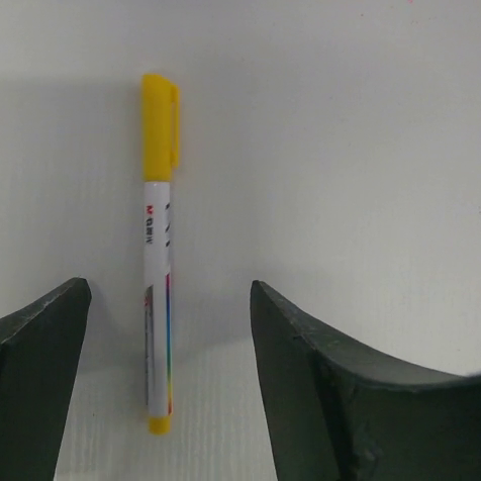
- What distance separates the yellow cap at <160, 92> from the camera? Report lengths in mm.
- The camera is 154 mm from the yellow cap at <160, 92>.
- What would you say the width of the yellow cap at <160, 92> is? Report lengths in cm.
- Just about 1.4 cm.
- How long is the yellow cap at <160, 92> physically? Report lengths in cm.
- Roughly 4.1 cm at its longest.
